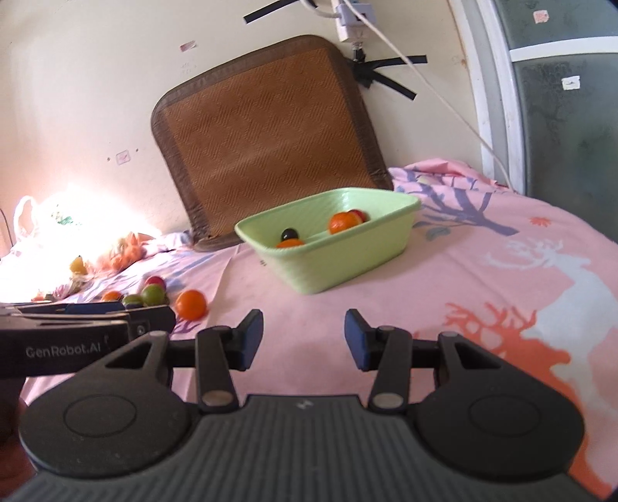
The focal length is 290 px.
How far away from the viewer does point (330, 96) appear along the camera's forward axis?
45.8 cm

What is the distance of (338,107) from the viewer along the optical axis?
0.47 m

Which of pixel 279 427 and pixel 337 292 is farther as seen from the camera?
pixel 337 292

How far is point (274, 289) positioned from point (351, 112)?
35.7cm

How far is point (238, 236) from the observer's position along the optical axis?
475 millimetres

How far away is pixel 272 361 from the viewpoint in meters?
0.19

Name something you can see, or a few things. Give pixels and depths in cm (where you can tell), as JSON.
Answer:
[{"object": "dark plum", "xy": [290, 233]}, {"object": "basket", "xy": [328, 263], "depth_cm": 24.1}]

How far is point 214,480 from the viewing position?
0.112 feet

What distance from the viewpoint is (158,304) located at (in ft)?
0.96

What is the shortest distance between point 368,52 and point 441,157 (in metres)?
0.26

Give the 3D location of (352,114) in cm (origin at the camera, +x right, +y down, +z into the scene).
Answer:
(8.9, -23.8, 47.1)

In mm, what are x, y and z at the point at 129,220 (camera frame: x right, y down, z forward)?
(-378, -61, 546)

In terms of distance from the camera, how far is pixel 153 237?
56.3 cm

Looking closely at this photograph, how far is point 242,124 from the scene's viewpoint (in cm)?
47.6

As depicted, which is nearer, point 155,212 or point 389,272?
point 389,272

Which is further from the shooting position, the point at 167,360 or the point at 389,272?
the point at 389,272

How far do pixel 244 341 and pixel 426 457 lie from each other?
2.82 inches

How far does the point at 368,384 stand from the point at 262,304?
13.5 centimetres
